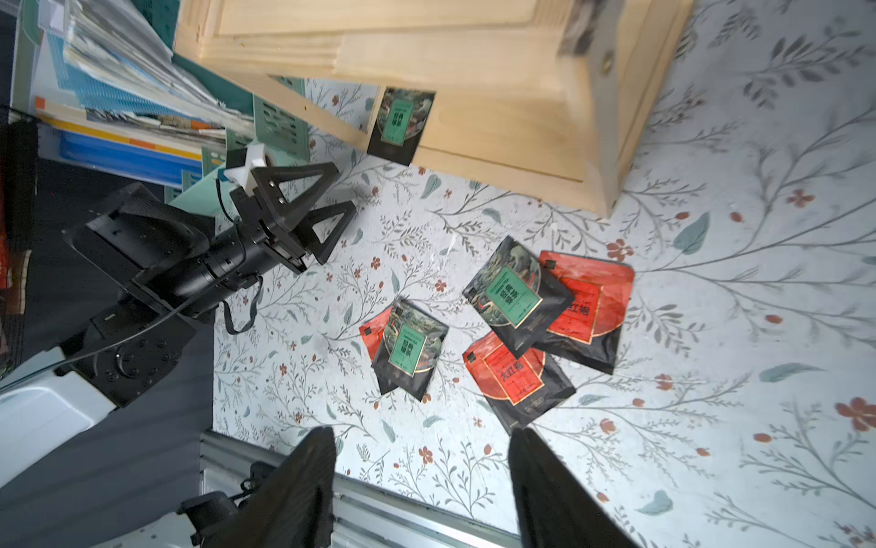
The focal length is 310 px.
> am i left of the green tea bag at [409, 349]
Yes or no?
No.
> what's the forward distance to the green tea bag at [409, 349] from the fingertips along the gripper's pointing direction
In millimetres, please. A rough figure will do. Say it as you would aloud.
Two hundred thirty-one millimetres.
